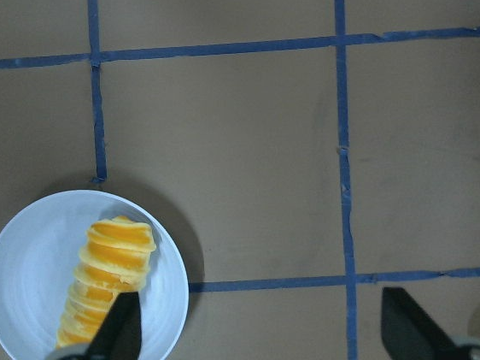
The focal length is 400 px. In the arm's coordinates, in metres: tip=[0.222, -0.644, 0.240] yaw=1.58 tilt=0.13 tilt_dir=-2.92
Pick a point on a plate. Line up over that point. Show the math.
Plate: at (32, 259)
Where the gripper would land: (248, 215)
Offset right in the picture ≈ -0.222 m
Offset up in the picture ≈ -0.041 m
Picture right, in the arm's axes = (cos(yaw), sin(yaw)) = (cos(1.58), sin(1.58)) = (-0.009, 1.000)
Picture up, in the arm's axes = (-sin(yaw), cos(yaw)) = (-1.000, -0.009)
Move = offset right × picture right + offset up × picture up = -0.222 × (-0.009, 1.000) + (-0.041) × (-1.000, -0.009) = (0.043, -0.222) m
Goal = tip + move = (0.222, -0.644) + (0.043, -0.222) = (0.265, -0.866) m
Distance to move = √(0.043² + (-0.222)²) = 0.226 m
Lined up before the move (within 0.02 m)? 0.226 ≥ 0.02, so no
